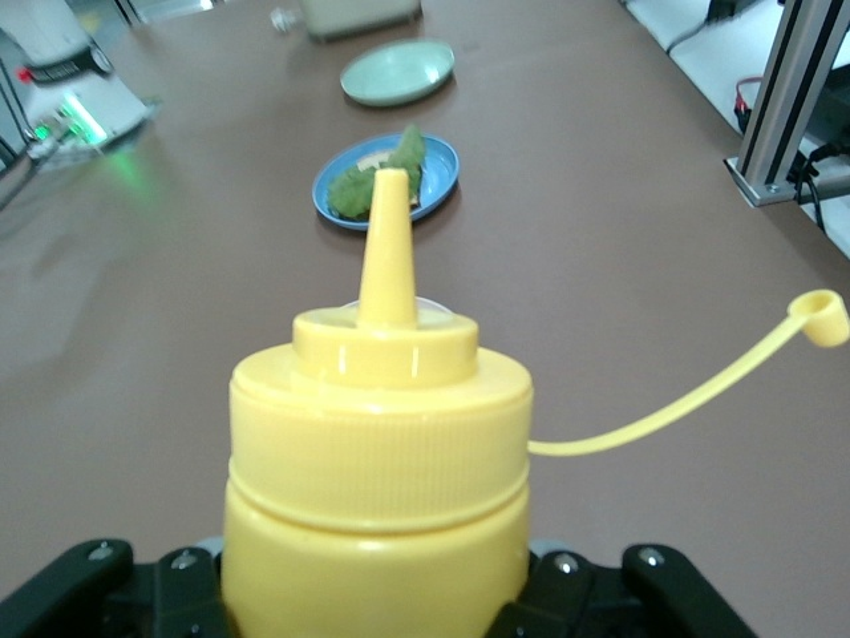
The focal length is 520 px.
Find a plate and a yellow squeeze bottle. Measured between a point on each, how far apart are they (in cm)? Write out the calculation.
Plate: at (393, 73), depth ≈ 90.4 cm
Yellow squeeze bottle: at (376, 508), depth ≈ 7.5 cm
Difference across the image ≈ 46.7 cm
Depth difference = 90.4 − 7.5 = 82.9 cm
Straight-line distance = √(difference across the image² + depth difference²) = √(46.7² + 82.9²) = 95.1 cm
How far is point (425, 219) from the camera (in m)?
0.641
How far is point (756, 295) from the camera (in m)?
0.477
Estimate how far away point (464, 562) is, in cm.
8.4
